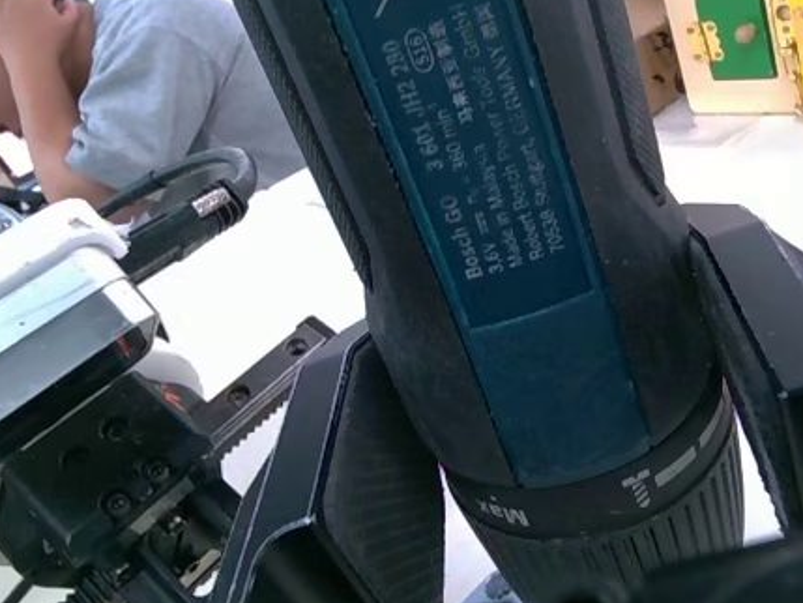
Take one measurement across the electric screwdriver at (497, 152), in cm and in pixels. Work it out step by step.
Real size ~ 3.0 cm
Edge pixels: (335, 221), (642, 92)
Size in the image = sqrt((642 - 335)**2 + (221 - 92)**2) = 333 px
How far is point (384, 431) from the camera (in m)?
0.08
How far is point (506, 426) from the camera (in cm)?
7.3
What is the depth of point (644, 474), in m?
0.08
